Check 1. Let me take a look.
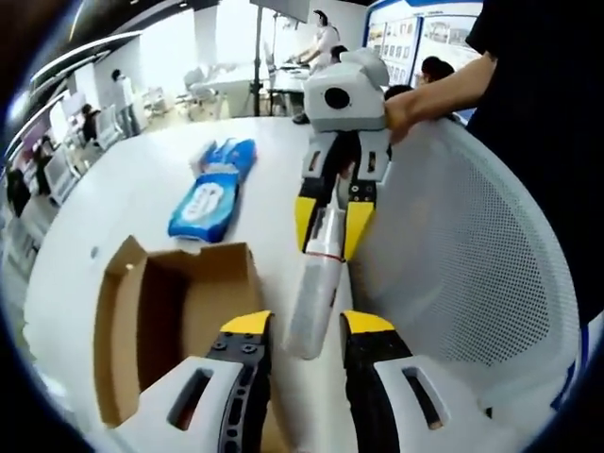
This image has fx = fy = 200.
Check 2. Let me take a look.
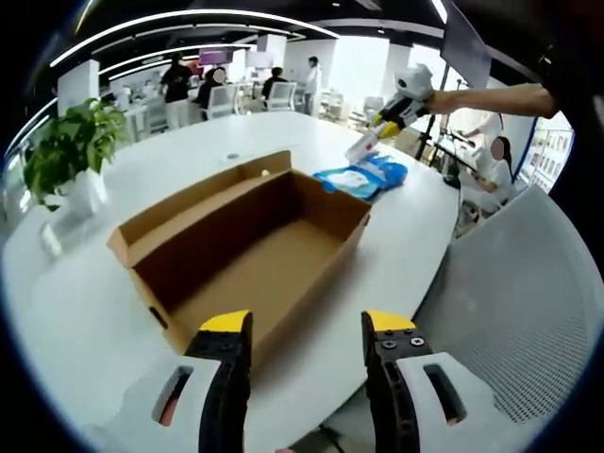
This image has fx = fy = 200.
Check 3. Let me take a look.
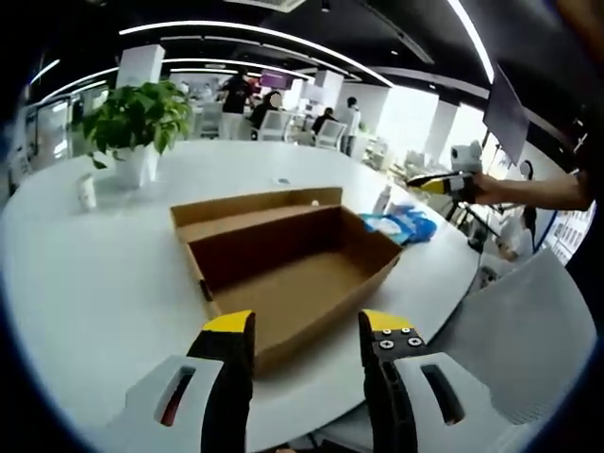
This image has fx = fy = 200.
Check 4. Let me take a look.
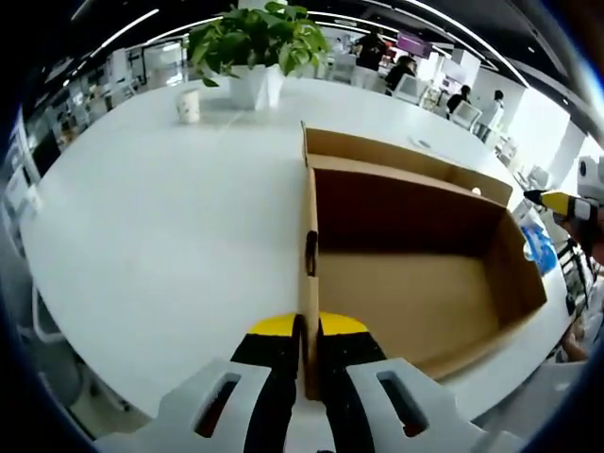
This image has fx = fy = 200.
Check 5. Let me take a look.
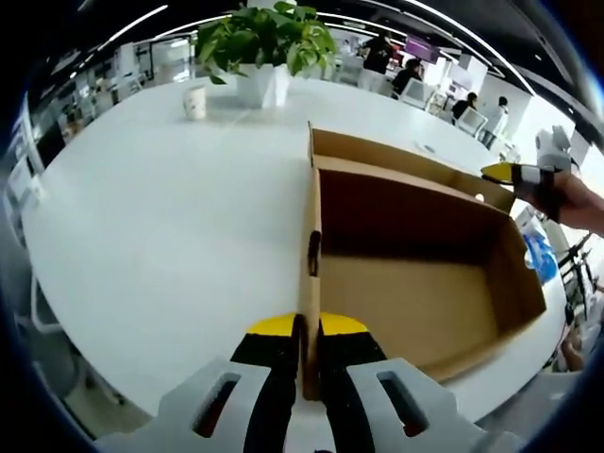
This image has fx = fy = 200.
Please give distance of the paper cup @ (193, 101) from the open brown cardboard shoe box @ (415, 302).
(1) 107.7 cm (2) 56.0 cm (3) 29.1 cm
(2)
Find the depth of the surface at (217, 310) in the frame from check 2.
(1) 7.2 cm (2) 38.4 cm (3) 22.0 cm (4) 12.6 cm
(3)
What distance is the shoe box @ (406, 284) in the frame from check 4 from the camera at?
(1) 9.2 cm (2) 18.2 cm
(2)
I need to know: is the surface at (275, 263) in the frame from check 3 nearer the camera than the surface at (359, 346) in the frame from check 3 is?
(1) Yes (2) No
(2)
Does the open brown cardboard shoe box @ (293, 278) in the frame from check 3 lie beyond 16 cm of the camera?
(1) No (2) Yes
(2)
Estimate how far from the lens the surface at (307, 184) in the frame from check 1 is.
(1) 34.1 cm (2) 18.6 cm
(2)
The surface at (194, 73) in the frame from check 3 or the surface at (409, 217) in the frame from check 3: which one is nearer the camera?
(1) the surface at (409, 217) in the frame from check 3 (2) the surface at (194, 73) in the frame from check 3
(1)
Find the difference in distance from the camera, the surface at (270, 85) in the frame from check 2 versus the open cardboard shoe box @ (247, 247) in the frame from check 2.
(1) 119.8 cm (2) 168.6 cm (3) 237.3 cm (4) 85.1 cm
(3)
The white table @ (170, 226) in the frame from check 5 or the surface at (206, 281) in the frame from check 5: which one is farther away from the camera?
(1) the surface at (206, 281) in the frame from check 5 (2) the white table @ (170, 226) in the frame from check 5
(2)
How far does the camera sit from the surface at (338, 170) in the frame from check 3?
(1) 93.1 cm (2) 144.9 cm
(1)
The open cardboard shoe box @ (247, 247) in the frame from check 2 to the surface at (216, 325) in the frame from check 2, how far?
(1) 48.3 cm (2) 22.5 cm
(2)
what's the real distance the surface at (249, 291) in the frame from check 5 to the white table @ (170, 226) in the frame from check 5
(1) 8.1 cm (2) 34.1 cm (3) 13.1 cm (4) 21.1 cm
(3)
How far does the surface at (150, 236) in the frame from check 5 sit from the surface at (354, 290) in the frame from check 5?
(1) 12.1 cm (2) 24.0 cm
(2)
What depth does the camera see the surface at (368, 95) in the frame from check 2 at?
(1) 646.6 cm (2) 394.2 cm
(2)
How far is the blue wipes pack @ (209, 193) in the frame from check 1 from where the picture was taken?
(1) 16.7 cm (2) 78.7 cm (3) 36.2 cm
(3)
